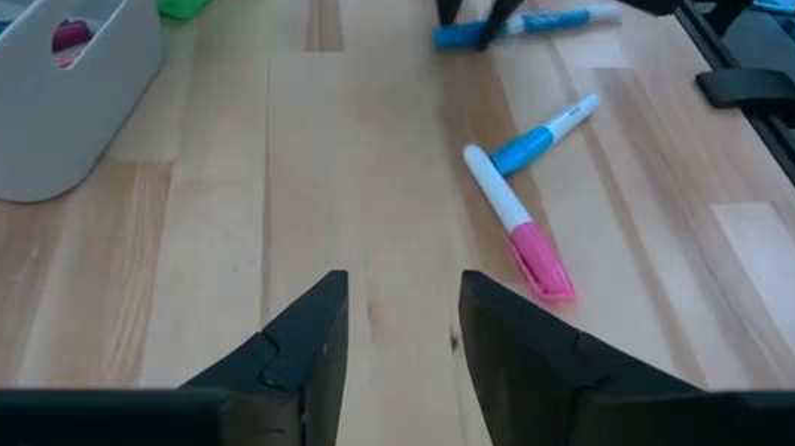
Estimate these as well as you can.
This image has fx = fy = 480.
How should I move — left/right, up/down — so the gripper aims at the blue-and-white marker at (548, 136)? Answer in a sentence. Centering the claw on the blue-and-white marker at (548, 136) means moving it 83 mm to the right and 9 mm up.
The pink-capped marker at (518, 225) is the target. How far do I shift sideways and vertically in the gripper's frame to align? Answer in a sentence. To center the pink-capped marker at (518, 225) on the tool axis, the gripper moves 58 mm to the right and 23 mm down.
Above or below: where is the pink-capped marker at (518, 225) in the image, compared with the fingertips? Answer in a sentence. In the image, the pink-capped marker at (518, 225) is above the fingertips.
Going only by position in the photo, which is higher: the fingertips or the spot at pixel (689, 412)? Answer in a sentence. The fingertips are higher in the photo.
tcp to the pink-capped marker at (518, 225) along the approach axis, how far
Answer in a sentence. The approach-axis offset between the TCP and the pink-capped marker at (518, 225) is 102 mm.
